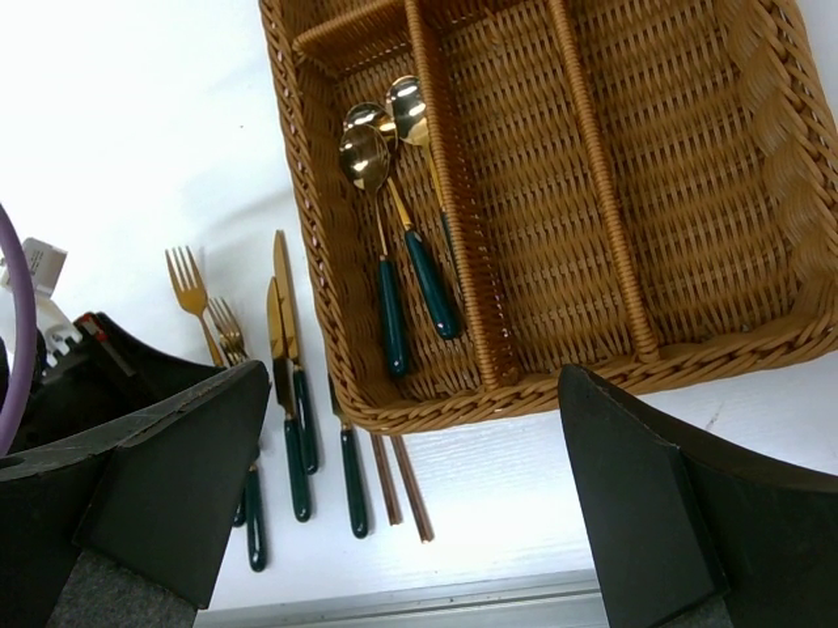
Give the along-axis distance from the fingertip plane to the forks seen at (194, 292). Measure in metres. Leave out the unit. 0.218
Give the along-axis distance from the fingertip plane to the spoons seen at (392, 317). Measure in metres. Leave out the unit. 0.149
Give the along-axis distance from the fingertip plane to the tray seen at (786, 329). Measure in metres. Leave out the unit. 0.076
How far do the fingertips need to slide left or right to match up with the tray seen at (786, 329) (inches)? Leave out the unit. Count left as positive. -7.2
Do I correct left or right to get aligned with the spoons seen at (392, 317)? left
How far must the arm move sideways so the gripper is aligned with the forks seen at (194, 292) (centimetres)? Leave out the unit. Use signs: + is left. 20.3
